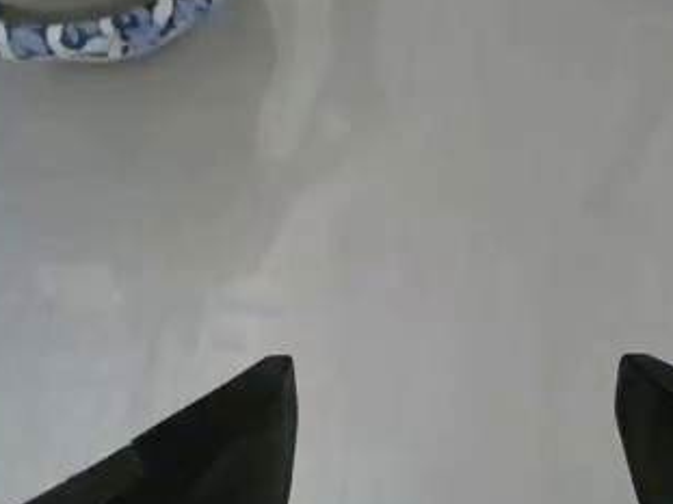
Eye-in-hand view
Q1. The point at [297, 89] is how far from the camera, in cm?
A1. 45.4 cm

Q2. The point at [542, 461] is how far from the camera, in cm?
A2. 32.3 cm

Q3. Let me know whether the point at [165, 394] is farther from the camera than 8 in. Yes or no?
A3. yes

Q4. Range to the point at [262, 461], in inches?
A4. 3.4 in

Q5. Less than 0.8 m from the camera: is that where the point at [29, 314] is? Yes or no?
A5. yes

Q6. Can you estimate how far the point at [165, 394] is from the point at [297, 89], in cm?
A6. 21.4 cm

